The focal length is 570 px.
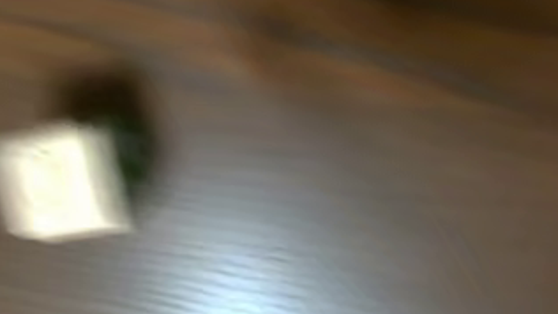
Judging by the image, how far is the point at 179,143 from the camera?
0.182 meters

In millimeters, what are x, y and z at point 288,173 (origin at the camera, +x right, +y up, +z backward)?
(2, -5, -179)

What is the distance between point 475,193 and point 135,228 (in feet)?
0.349

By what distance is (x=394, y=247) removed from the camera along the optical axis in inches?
7.06

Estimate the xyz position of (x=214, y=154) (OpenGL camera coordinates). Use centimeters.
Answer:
(-2.1, 0.1, -18.1)

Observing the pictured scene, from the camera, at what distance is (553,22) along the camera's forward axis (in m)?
0.164

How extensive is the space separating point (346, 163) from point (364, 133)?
0.010m

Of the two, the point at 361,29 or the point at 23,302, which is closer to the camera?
the point at 361,29

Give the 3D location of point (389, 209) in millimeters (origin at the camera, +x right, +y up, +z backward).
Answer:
(32, -16, -178)

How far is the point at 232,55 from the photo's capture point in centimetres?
17.5

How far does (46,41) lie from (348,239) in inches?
4.59

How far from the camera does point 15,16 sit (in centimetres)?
18.1

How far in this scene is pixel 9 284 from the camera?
199 millimetres

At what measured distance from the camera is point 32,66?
184mm

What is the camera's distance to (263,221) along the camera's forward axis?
0.600ft

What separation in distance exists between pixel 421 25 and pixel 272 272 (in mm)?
87

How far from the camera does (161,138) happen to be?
0.599 feet

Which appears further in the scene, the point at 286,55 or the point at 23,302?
the point at 23,302

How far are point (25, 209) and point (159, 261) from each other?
47mm

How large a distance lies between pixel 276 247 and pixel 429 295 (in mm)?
48
